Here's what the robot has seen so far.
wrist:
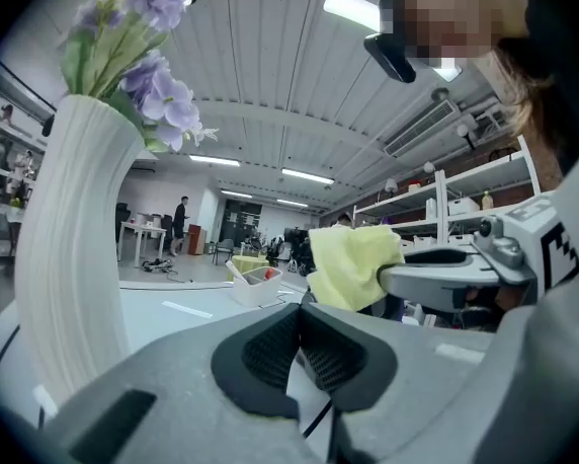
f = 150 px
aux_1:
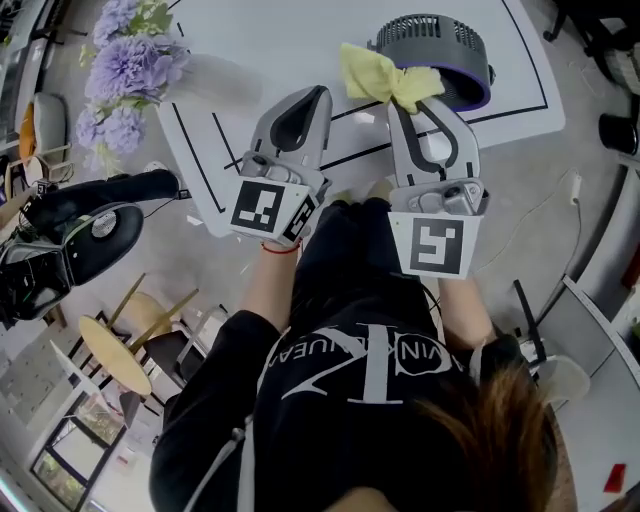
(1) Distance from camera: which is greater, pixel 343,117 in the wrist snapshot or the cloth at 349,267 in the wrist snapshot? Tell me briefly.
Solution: I think pixel 343,117 in the wrist snapshot.
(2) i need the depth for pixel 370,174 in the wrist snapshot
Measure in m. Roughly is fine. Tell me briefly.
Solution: About 3.3 m.
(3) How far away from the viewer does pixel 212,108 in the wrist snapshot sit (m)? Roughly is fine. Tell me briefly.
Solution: Somewhere near 1.9 m.
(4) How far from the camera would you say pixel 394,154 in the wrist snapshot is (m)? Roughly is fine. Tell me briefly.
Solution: It's 2.0 m away.
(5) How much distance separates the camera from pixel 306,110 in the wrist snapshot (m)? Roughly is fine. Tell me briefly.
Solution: Around 1.9 m.
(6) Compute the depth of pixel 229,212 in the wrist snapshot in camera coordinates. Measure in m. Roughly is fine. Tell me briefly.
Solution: Close to 4.9 m.
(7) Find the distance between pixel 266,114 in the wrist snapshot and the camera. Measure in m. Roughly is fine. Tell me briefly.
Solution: I'd estimate 2.0 m.
